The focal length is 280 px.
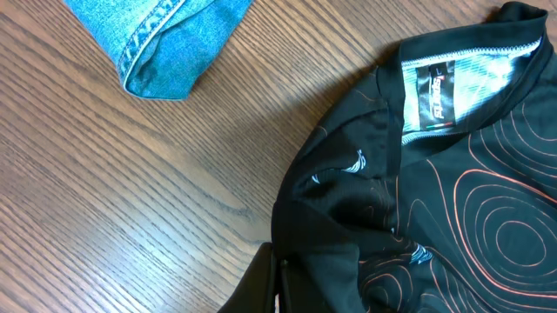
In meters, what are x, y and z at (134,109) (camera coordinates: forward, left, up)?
(0.217, 0.112, 0.037)

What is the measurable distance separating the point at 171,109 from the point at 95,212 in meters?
0.103

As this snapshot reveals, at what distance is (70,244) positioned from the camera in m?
0.225

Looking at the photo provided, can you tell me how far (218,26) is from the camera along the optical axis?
199 mm

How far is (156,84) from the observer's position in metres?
0.194

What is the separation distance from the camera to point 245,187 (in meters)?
0.228

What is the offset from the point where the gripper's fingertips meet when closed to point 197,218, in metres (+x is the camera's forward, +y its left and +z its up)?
(0.133, 0.066, -0.016)

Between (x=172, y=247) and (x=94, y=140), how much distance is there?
0.104 metres

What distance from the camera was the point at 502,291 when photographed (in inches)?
9.07

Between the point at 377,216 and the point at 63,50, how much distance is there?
0.885 ft

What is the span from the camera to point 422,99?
21.2 centimetres

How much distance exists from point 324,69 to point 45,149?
0.225 metres

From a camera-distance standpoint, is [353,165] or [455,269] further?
[455,269]

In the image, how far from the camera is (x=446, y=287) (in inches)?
8.99

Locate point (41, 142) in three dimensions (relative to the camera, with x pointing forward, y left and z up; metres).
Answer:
(0.216, 0.184, 0.012)

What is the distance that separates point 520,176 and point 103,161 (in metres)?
0.332

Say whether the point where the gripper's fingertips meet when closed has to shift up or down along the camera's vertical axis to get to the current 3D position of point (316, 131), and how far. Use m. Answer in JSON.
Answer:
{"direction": "up", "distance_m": 0.053}

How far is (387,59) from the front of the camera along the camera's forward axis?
0.724ft

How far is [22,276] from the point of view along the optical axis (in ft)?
0.741

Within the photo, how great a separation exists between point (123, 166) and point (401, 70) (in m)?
0.226

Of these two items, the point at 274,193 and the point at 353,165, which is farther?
the point at 274,193

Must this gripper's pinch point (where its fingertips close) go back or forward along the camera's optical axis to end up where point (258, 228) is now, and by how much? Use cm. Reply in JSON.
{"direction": "forward", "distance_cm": 13.7}

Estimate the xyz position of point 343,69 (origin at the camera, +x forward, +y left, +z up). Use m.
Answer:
(0.222, -0.050, 0.069)

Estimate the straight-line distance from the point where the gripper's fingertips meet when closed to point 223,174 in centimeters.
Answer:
13.9
